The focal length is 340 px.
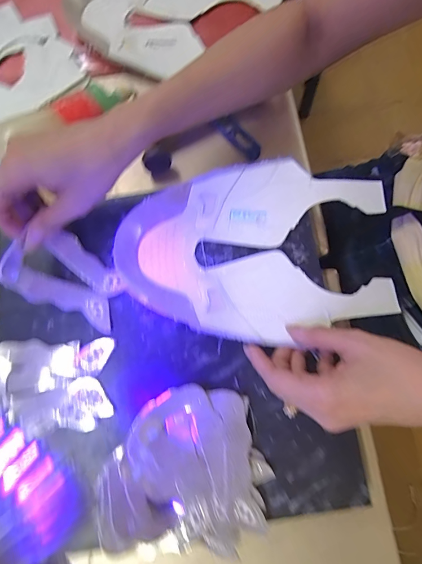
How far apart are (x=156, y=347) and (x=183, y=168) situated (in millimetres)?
194

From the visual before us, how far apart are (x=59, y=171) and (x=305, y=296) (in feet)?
0.748

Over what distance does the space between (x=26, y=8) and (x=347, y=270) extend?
1.689ft

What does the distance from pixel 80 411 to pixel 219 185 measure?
24.1 centimetres

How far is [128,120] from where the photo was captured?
0.870 ft

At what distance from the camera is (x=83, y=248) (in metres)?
0.320

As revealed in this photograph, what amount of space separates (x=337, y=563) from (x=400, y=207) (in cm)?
34.5

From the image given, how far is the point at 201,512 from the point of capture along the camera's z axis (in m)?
0.267

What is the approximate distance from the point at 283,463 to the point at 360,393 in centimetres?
10.4

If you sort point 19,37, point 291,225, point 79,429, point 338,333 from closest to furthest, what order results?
1. point 338,333
2. point 79,429
3. point 291,225
4. point 19,37

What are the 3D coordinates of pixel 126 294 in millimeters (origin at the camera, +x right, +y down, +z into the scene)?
(-79, 11, 321)

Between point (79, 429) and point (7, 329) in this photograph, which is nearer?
point (79, 429)

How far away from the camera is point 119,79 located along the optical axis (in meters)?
0.402

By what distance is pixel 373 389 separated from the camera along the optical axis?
224 mm

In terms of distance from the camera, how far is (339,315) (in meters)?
0.309

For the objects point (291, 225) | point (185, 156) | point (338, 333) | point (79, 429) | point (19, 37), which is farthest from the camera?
point (19, 37)

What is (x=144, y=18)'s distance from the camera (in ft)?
1.404

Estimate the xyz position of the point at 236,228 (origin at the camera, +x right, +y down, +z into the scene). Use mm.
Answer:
(24, -51, 331)

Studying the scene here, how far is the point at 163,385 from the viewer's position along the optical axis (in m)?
0.301

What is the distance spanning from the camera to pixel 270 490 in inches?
11.12

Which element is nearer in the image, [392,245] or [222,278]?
[222,278]

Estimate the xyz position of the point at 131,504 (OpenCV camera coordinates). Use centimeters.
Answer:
(-6.0, 16.7, 25.9)

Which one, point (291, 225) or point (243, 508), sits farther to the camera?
point (291, 225)
